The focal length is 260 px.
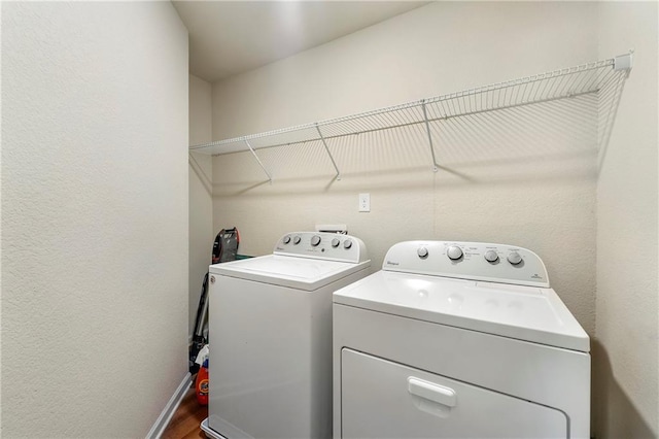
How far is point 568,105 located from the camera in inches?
49.5

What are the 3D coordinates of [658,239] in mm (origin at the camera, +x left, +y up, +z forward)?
(-954, -58, 747)

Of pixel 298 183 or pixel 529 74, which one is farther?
pixel 298 183

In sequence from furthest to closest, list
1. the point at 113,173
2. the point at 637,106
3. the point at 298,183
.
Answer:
the point at 298,183 > the point at 113,173 > the point at 637,106

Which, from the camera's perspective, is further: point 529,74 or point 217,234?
point 217,234

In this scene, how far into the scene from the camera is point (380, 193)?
5.60 ft

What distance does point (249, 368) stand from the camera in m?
1.24

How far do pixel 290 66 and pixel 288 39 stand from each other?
0.66 ft

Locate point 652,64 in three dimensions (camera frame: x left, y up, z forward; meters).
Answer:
(-1.01, 0.48, 0.80)

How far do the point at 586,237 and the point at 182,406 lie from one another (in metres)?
2.48

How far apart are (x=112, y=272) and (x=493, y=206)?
73.8 inches

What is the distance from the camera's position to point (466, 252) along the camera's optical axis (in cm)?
125

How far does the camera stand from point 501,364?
72cm

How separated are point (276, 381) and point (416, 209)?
1187mm

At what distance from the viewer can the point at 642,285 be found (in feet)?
2.73

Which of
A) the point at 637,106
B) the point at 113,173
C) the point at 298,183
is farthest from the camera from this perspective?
the point at 298,183

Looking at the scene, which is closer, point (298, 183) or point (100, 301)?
point (100, 301)

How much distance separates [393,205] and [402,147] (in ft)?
1.21

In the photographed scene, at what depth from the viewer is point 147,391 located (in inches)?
53.0

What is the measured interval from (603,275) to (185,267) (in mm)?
2290

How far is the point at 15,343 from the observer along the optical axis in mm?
731

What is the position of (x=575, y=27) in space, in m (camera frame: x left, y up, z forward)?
(-1.17, 0.92, 1.23)

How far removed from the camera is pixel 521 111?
1352 mm
